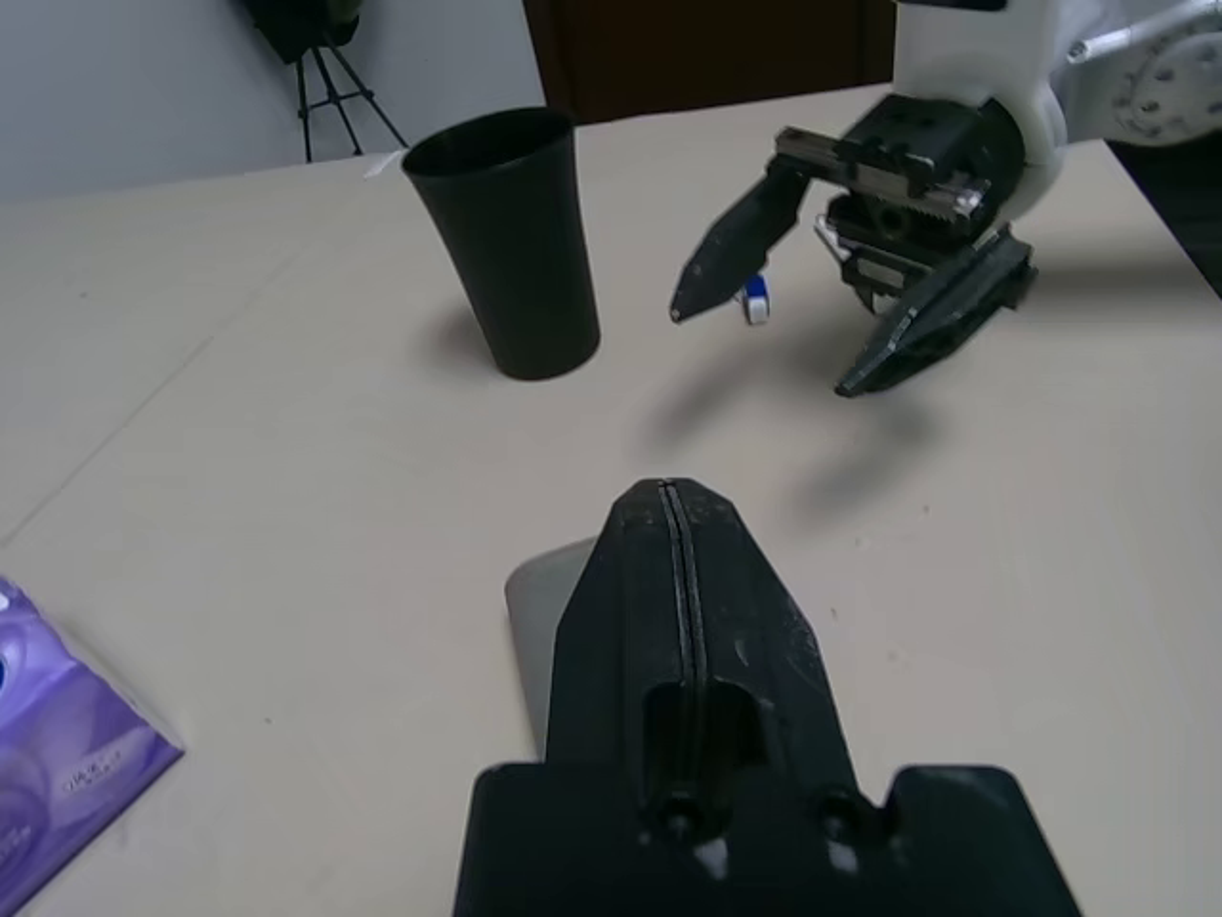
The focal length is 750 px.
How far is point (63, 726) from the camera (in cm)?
22.7
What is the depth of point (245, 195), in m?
0.744
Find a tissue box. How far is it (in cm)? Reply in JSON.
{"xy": [79, 753], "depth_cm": 23.2}
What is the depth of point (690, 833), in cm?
6.1
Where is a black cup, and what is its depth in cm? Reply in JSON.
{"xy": [493, 176], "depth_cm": 30.9}
